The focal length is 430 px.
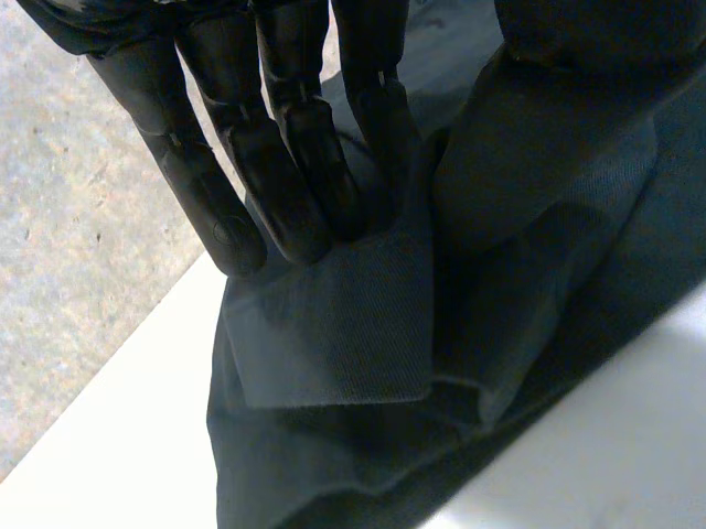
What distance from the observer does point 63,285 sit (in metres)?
0.475

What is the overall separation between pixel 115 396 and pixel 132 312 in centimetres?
10.5

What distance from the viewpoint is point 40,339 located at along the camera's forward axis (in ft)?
1.548

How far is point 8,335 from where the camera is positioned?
0.458 meters

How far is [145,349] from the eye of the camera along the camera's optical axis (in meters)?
0.470

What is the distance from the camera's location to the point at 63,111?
453 mm

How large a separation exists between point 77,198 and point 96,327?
0.147 meters

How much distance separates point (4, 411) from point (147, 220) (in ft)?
0.836

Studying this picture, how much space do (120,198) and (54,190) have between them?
0.207 feet

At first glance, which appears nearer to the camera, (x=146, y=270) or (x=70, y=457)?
(x=70, y=457)

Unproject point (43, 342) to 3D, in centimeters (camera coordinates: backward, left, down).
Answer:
(-47.4, 34.3, 8.2)

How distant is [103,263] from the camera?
1.606 ft

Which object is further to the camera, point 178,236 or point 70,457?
point 178,236

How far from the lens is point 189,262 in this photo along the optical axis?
532 mm

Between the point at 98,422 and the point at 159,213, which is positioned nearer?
the point at 98,422

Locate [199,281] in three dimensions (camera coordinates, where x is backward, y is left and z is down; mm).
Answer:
(-498, 178, 15)

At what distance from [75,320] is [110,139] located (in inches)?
8.14

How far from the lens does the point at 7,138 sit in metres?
0.435

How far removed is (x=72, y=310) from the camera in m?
0.482

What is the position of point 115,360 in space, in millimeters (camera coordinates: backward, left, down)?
(-491, 272, 106)

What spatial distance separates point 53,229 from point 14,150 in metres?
0.086
